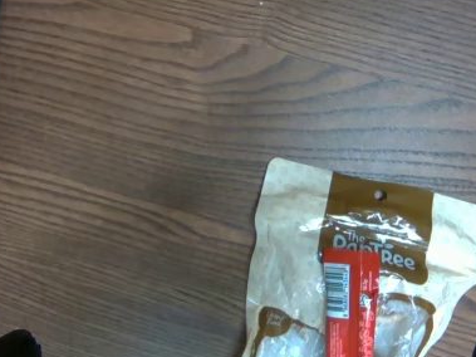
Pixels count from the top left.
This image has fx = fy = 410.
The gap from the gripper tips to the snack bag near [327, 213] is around 0.18 m.
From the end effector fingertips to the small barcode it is 0.17 m.
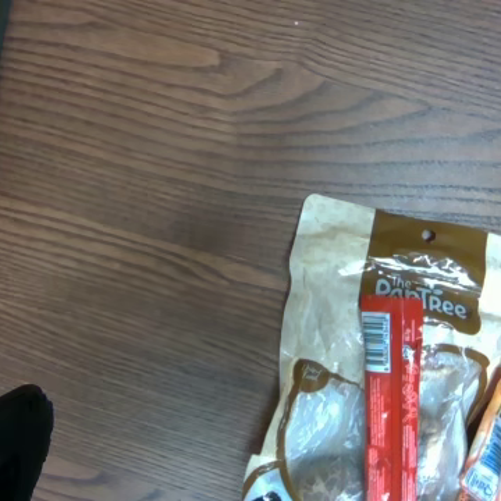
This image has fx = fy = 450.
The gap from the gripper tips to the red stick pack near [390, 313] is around 0.16 m.
